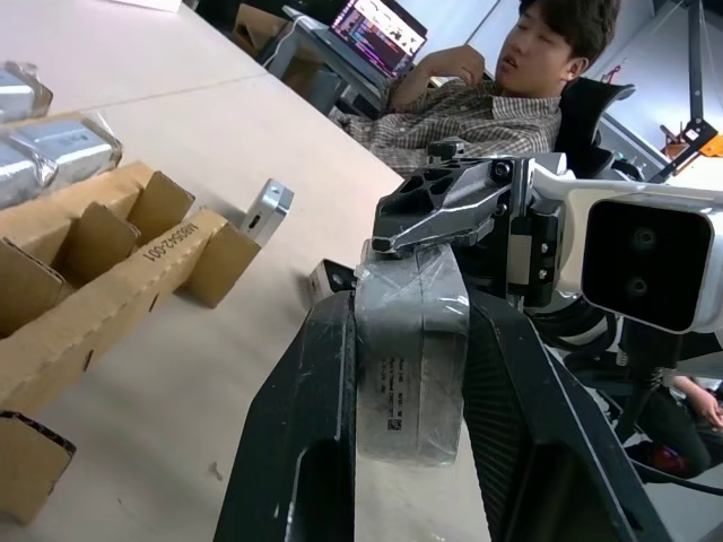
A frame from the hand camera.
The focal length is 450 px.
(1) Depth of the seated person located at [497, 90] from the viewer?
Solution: 37.6 inches
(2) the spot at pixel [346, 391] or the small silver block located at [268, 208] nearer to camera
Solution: the spot at pixel [346, 391]
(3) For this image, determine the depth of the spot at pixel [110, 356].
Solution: 7.7 inches
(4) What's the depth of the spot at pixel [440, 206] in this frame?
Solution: 4.1 inches
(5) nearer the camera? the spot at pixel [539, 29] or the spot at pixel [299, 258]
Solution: the spot at pixel [299, 258]
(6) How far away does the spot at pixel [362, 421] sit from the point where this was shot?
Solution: 3.7 inches
